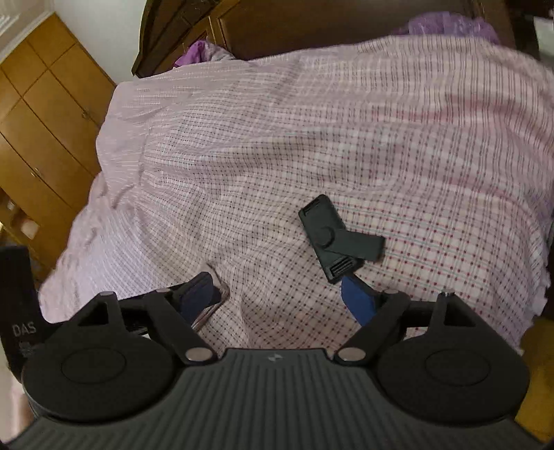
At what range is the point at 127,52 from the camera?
1.421 m

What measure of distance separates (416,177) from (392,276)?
80mm

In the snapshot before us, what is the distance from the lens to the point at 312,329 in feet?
0.619

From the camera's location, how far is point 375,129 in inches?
7.98

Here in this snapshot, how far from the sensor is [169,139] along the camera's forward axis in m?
0.397

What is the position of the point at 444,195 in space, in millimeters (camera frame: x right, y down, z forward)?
(128, -20, 166)

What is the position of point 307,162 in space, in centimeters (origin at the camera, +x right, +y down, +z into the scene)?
(3.0, -5.5, 23.8)

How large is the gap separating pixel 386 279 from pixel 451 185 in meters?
0.090

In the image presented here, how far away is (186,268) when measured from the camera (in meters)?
0.324

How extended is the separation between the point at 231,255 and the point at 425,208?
19.7 centimetres

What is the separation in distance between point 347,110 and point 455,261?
0.170 m

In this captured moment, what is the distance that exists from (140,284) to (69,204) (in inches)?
106.69

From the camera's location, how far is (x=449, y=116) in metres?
0.180

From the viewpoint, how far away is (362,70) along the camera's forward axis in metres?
0.248

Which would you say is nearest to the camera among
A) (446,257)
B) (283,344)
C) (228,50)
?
(446,257)

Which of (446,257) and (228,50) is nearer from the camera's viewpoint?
(446,257)

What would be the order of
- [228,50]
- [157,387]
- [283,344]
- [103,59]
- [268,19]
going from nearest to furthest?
[157,387], [283,344], [268,19], [228,50], [103,59]

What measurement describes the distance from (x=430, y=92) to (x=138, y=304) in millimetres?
271

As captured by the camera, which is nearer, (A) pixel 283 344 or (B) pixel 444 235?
(B) pixel 444 235

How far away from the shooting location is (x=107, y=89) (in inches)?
83.93

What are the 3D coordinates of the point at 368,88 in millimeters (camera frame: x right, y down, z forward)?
(101, -144, 242)

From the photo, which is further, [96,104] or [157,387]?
[96,104]

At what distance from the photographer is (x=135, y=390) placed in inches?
1.59
